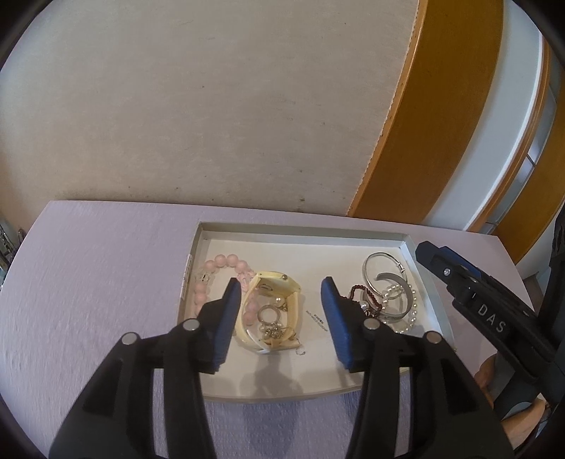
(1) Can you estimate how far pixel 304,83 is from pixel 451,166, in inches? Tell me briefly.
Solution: Roughly 10.7 in in a straight line.
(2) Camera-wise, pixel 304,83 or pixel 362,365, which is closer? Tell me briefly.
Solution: Pixel 362,365.
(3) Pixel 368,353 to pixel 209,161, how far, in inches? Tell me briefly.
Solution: 11.2 in
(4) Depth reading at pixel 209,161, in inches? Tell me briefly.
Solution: Roughly 10.8 in.
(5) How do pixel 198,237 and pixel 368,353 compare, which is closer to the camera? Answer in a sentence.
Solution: Pixel 368,353 is closer.
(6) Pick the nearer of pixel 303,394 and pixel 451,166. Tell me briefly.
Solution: Pixel 303,394, by the look of it.
